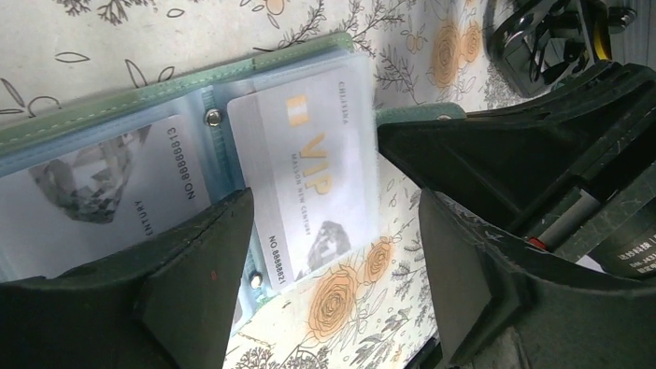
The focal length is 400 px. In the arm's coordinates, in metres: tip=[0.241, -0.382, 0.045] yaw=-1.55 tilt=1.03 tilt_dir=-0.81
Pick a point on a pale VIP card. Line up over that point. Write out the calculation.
Pale VIP card: at (87, 204)
Spot straight below the gripper: (294, 187)
Gap right in the picture ≈ -0.074 m
Gap up in the picture ≈ 0.015 m (measured parallel to the ground, though from here the point appears below the landing spot)
Picture right, in the arm's axes = (cos(yaw), sin(yaw)) = (cos(-1.55), sin(-1.55)) = (0.021, -1.000)
Picture up, in the arm's axes = (-sin(yaw), cos(yaw)) = (1.000, 0.021)
Move = gap right × picture right + gap up × picture up = -0.074 × (0.021, -1.000) + 0.015 × (1.000, 0.021) = (0.013, 0.074) m
Goal = tip + move = (0.241, -0.382) + (0.013, 0.074) = (0.254, -0.308) m
Length of the move = √(0.013² + 0.074²) = 0.075 m
Already lined up (within 0.02 m)? 0.075 ≥ 0.02, so no
